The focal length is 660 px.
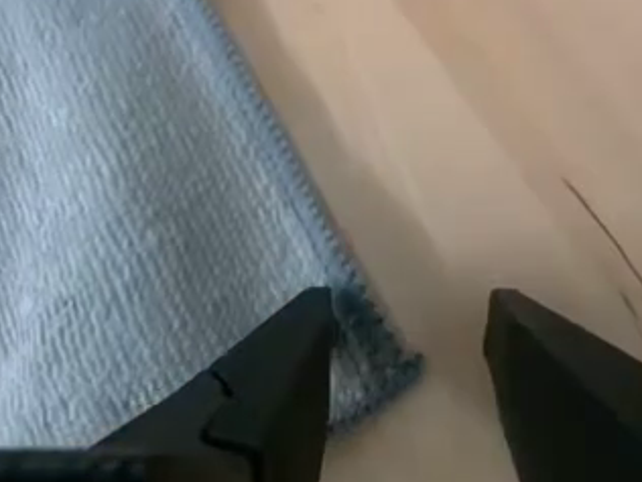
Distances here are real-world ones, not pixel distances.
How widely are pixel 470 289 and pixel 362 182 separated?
0.03 meters

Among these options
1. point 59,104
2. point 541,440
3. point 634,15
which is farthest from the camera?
point 59,104

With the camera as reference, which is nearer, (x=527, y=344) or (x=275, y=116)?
(x=527, y=344)

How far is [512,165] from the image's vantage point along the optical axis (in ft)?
0.36

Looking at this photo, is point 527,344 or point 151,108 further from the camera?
point 151,108

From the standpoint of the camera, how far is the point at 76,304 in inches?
4.66

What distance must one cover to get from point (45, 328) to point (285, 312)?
0.165 ft

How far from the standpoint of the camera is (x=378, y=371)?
106 millimetres

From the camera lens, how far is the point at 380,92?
0.12 m

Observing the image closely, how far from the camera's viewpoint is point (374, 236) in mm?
113

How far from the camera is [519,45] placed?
0.11 meters

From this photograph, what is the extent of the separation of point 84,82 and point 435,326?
3.14 inches

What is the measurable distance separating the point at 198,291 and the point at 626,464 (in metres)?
0.07

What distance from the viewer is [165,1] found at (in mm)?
127

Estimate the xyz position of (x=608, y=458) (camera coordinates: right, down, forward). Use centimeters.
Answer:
(3.0, 2.2, 6.7)

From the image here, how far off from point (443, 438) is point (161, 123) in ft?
0.24

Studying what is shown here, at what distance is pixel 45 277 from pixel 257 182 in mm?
42

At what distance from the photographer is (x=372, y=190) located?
114 mm

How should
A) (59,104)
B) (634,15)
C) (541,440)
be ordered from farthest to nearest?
(59,104), (634,15), (541,440)

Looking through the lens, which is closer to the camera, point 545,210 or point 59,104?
point 545,210

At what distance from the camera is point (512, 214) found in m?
0.11

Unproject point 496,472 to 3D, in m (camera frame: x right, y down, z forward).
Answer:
(0.028, 0.036, 0.103)

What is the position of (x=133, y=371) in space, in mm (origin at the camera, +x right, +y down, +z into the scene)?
(-31, 22, 114)
